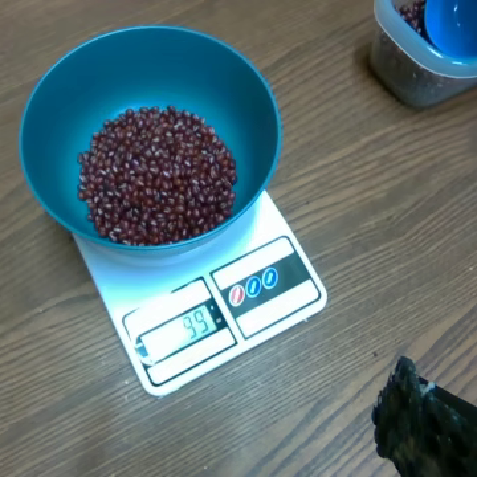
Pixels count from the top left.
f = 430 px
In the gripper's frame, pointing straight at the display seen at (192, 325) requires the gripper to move down.
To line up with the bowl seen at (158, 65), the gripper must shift left.
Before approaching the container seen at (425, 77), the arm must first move 20 centimeters right and 4 centimeters up.
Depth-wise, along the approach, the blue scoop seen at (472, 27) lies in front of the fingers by 35 centimeters.
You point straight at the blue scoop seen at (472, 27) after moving 26 centimeters right and 8 centimeters up.
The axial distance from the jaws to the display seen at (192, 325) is 19 centimeters.
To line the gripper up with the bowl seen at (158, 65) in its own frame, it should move 2 centimeters left and 5 centimeters up.
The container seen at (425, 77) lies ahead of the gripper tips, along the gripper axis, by 31 centimeters.
